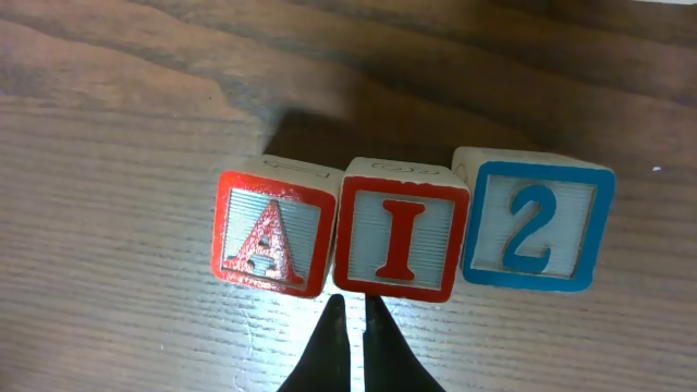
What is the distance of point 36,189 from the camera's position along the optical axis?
0.408ft

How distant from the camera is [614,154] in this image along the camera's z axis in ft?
0.336

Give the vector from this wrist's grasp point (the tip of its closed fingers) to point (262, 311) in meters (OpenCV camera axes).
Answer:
(-0.029, 0.007, 0.031)

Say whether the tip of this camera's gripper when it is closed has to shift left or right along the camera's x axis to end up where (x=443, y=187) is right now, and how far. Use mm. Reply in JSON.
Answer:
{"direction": "right", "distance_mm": 22}

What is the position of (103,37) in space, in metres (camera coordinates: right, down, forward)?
(-0.076, -0.049, 0.110)

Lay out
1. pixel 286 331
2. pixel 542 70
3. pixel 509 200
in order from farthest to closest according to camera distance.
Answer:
pixel 286 331, pixel 542 70, pixel 509 200

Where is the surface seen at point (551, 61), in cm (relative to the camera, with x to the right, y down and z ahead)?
(5.8, -3.7, 9.9)

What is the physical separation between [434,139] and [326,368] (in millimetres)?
72

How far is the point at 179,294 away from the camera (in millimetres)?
128

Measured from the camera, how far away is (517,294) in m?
0.115

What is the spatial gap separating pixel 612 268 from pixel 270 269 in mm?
105

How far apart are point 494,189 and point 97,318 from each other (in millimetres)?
148

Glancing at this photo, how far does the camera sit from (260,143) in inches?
4.43

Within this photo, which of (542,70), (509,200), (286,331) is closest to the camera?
(509,200)

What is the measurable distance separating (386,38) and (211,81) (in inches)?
2.16

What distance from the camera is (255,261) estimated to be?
88 mm

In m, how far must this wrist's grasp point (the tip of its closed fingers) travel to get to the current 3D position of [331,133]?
0.056

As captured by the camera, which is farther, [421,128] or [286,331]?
[286,331]

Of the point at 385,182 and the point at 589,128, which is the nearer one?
the point at 385,182

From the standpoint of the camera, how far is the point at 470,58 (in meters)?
0.100

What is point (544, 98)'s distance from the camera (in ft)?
0.331

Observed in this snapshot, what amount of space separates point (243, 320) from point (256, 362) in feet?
0.058

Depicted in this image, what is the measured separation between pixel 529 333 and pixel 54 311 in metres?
0.175

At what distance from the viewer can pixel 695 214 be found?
10.4 centimetres

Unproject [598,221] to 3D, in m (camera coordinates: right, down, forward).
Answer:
(0.056, 0.006, 0.078)

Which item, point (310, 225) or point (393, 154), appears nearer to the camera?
point (310, 225)

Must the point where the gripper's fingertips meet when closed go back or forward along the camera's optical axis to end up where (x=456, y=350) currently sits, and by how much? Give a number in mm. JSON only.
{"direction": "forward", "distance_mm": 27}
